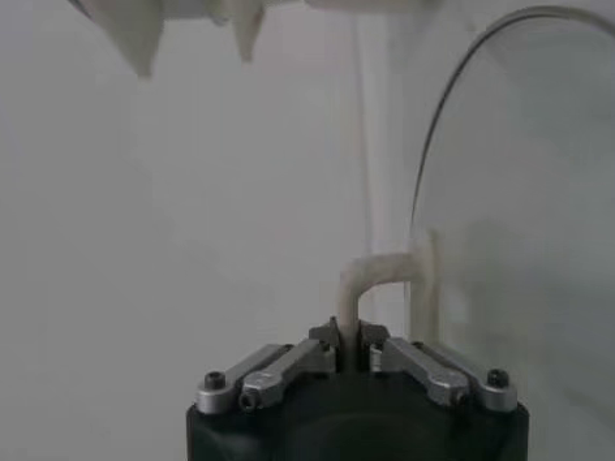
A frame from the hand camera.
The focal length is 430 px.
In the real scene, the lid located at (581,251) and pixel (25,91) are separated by 23.5 inches, point to point.
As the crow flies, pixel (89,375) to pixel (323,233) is 13.3 inches.
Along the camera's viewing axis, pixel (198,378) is 21.3 inches out.
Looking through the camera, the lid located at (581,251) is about 6.8 inches away.
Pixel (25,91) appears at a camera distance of 20.5 inches.
